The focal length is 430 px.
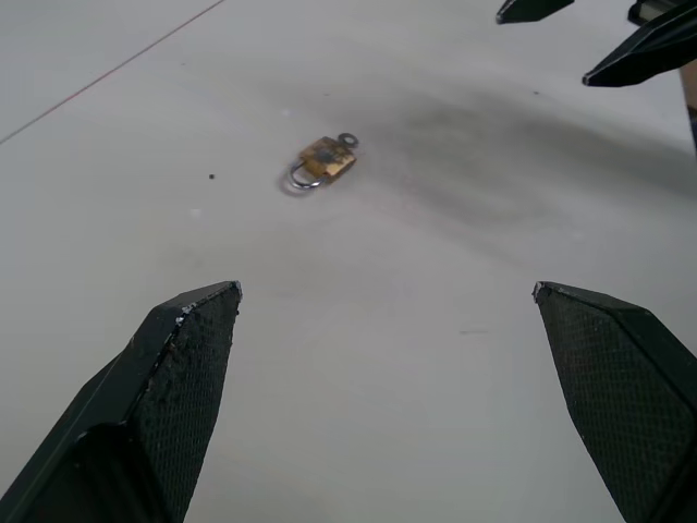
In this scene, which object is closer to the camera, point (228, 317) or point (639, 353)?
point (639, 353)

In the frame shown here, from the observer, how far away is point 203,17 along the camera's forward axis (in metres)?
0.298

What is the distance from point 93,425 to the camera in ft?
0.179

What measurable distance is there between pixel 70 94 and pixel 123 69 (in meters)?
0.036

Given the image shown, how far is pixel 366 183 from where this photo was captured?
0.771 feet

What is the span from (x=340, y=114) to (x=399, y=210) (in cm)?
7.8

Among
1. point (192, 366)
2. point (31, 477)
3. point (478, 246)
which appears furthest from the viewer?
point (478, 246)

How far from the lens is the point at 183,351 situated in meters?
0.070

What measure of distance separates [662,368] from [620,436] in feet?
0.049

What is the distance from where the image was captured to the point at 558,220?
24.4 cm

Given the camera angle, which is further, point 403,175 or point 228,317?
point 403,175

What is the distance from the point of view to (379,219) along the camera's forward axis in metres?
0.221

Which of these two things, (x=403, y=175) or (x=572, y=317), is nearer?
(x=572, y=317)

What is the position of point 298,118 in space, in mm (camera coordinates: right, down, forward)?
(-30, -85, 254)

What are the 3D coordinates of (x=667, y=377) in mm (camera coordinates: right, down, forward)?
(46, 17, 61)

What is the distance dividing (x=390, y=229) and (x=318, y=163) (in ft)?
0.181

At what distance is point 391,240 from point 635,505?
0.158m

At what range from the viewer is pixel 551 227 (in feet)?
0.785

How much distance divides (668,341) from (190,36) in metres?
0.314

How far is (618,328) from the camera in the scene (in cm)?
7.1

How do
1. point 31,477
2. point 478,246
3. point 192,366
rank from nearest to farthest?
1. point 31,477
2. point 192,366
3. point 478,246

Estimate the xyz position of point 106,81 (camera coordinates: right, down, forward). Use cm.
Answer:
(-14.6, -10.8, 25.2)

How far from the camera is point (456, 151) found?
0.856 ft
